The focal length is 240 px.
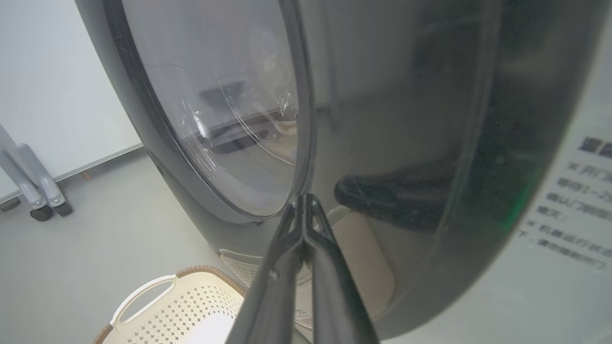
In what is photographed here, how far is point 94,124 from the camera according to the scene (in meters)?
0.936

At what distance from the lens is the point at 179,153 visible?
35.5cm

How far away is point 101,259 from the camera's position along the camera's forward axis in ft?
2.139

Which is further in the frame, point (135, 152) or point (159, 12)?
point (135, 152)

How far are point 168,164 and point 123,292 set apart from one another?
43.5cm

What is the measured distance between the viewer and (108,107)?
3.128 ft

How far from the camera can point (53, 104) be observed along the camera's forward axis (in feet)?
2.668

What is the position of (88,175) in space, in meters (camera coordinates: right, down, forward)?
(-0.970, 0.019, 1.033)

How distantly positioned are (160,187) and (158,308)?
628 millimetres

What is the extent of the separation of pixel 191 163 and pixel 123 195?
76.8 centimetres

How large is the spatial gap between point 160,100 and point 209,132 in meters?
0.081

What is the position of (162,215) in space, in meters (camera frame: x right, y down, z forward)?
(-0.479, 0.149, 0.795)

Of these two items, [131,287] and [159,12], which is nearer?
[159,12]

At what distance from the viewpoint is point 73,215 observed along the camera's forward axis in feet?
2.681

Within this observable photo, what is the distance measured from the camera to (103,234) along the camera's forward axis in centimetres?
73.1

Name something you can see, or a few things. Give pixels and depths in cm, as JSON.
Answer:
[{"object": "basket", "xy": [181, 306], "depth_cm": 44.4}]

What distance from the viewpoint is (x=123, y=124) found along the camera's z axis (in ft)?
3.354

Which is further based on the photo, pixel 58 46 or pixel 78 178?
pixel 78 178
